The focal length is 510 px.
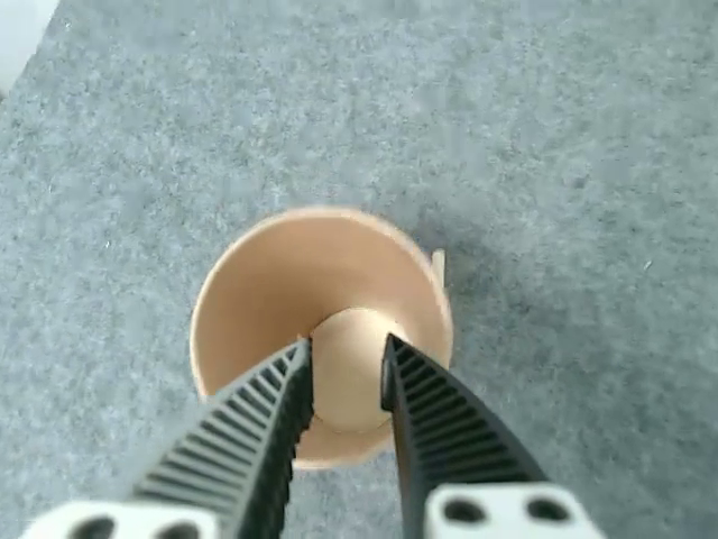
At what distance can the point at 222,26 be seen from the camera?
11.95 inches

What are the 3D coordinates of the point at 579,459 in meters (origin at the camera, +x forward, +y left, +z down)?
(0.199, -0.089, 0.075)

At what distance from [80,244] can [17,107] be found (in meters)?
0.111

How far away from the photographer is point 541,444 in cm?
20.3

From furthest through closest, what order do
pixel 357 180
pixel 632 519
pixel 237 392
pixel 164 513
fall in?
pixel 357 180, pixel 632 519, pixel 237 392, pixel 164 513

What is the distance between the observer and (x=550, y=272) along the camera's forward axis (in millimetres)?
218

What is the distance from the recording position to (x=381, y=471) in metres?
0.231

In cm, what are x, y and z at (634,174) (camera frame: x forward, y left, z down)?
(22.5, -12.5, -4.0)

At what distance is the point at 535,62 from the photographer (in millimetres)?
264

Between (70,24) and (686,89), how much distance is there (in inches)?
14.08

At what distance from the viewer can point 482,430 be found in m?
0.094

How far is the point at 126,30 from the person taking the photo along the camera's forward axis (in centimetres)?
31.9

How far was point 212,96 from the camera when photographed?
297mm

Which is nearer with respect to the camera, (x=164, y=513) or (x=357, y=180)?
(x=164, y=513)

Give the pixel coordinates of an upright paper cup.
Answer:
(325, 270)

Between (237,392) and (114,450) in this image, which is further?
(114,450)

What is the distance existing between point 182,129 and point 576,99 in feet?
0.698

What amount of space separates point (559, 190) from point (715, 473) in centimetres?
12.8
